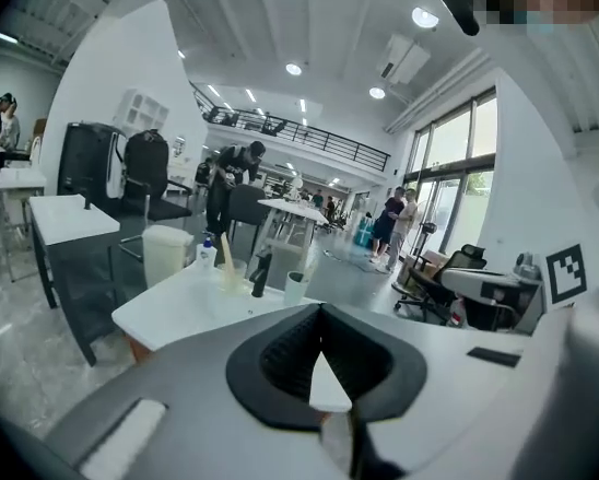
- Depth of the spot seen at <260, 272> from the viewer in meters?
- 0.54 m.
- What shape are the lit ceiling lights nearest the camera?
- They are round.
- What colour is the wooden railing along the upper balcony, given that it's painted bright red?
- It isn't red; the railing is black.
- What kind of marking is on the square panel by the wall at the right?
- It has a black and white blocky marker pattern, like a simple square code.
